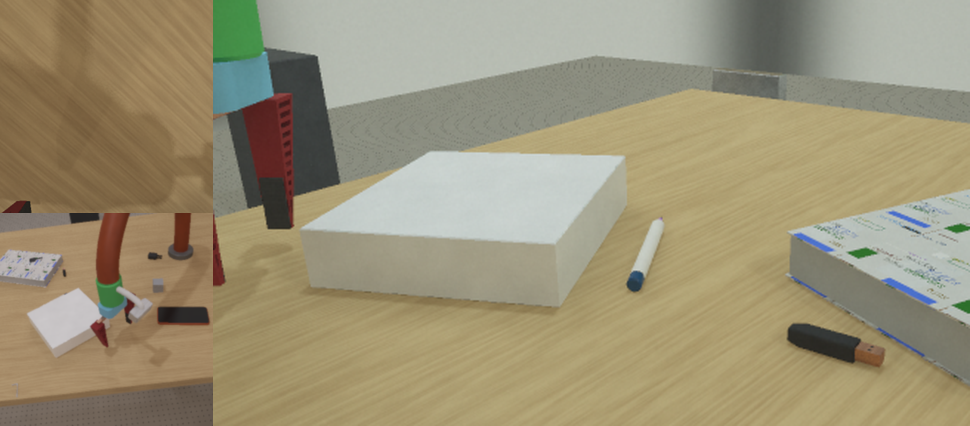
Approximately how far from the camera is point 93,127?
0.555 ft

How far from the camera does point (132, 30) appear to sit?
15.5 centimetres

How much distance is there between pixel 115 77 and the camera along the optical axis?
161 mm

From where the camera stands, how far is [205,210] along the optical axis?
170mm

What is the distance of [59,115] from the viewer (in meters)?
0.17
